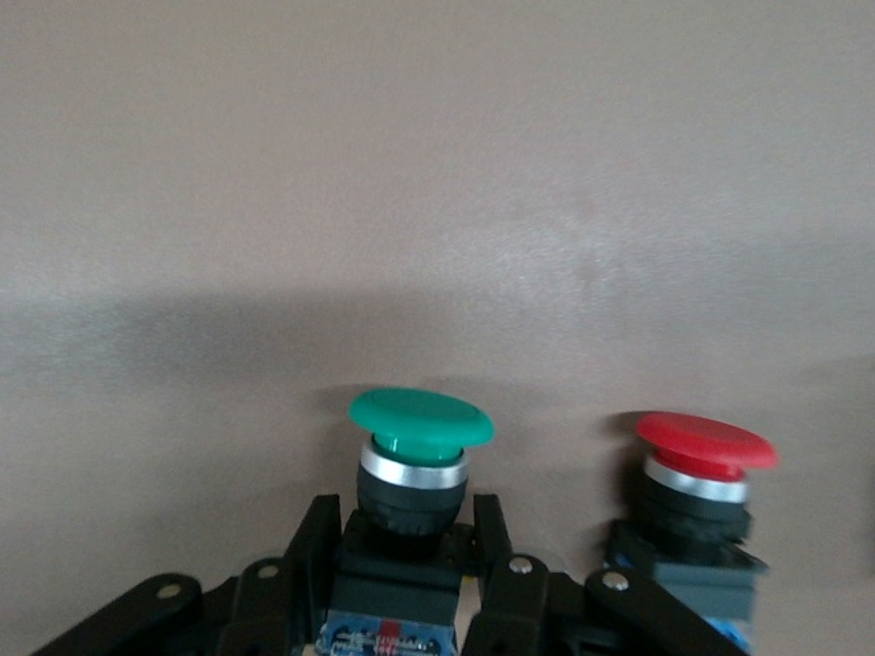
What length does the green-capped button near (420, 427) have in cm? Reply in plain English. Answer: Measured along its longest side, the green-capped button near (420, 427) is about 3.8 centimeters.
